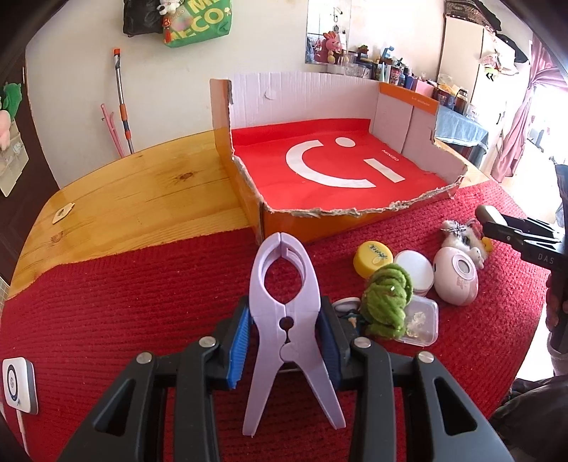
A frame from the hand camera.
Q: Can you tell how far the orange cardboard box located at (301,220) is from the camera? Roughly is fine. Reply in plain English.
A: 14 cm, roughly.
Q: Tell me the distance between the green yarn ball located at (387,301) and the lilac clamp located at (285,312). Roughly is fine. Reply in plain English.
A: 6 cm
Q: distance the surface at (214,208) and the white round tin located at (415,272)
Roughly is fine. Reply in plain English.
A: About 19 cm.
Q: Is the lilac clamp located at (285,312) nearer to the point the photo was taken from than the yellow cap located at (373,253)?
A: Yes.
